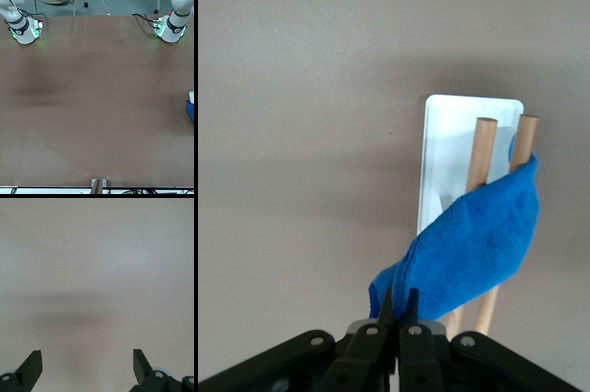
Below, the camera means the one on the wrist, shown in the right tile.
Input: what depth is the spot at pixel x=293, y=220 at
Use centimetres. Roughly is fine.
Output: 41
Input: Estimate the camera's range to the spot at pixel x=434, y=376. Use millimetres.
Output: 85
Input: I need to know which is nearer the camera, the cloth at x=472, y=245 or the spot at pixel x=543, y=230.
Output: cloth at x=472, y=245
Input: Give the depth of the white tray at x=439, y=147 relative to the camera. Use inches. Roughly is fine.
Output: 14
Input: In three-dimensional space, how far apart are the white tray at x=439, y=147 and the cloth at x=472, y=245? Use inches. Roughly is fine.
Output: 7
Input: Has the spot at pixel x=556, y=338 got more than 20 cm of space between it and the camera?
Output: Yes
